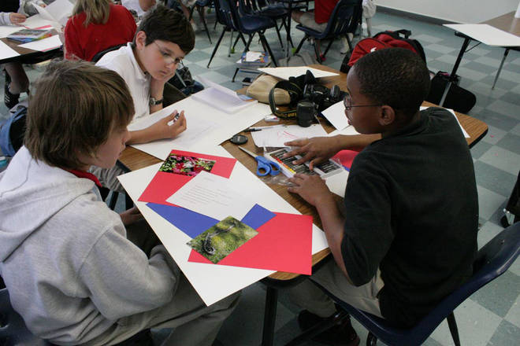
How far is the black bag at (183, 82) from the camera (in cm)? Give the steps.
Edge pixels: (177, 68), (197, 92)
True span ≈ 21.4 cm
Span in pixels = sqrt((197 - 177)^2 + (92 - 68)^2) = 31 px
Focal length ≈ 330 px
Distance from the camera = focal length * true span / span in pixels = 330 * 21.4 / 31 = 227.8 cm
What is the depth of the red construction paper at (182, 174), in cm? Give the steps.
Edge pixels: (140, 201), (233, 158)
True span ≈ 33.4 cm
Span in pixels = sqrt((233 - 140)^2 + (201 - 158)^2) = 102 px
Distance from the camera = focal length * true span / span in pixels = 330 * 33.4 / 102 = 108.1 cm
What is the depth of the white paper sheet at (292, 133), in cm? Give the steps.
Edge pixels: (253, 140), (324, 129)
True span ≈ 29.5 cm
Span in pixels = sqrt((324 - 253)^2 + (140 - 129)^2) = 72 px
Distance from the camera = focal length * true span / span in pixels = 330 * 29.5 / 72 = 135.2 cm
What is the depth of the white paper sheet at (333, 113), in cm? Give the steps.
Edge pixels: (331, 105), (345, 128)
True span ≈ 11.8 cm
Span in pixels = sqrt((345 - 331)^2 + (128 - 105)^2) = 27 px
Distance from the camera = focal length * true span / span in pixels = 330 * 11.8 / 27 = 144.2 cm
